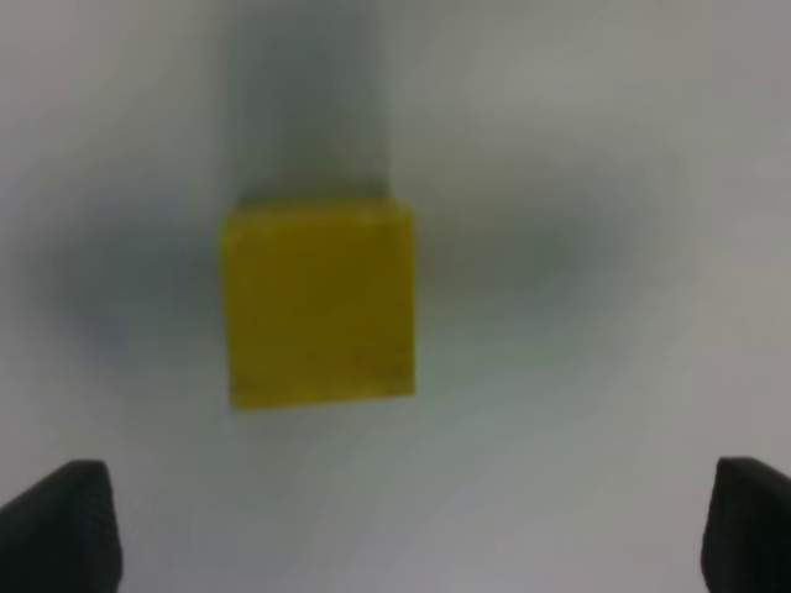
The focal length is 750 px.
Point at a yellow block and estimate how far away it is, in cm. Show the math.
Location: (319, 314)
Edges: (225, 307), (411, 299)
Apparent size = √((411 - 225)² + (307 - 299)²) = 186 px
Real size ≈ 3.9 cm
Depth = focal length · real size / apparent size = 750 · 3.9 / 186 = 15.7 cm
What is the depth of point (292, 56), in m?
0.190
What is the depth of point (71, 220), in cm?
19.0
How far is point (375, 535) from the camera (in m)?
0.216
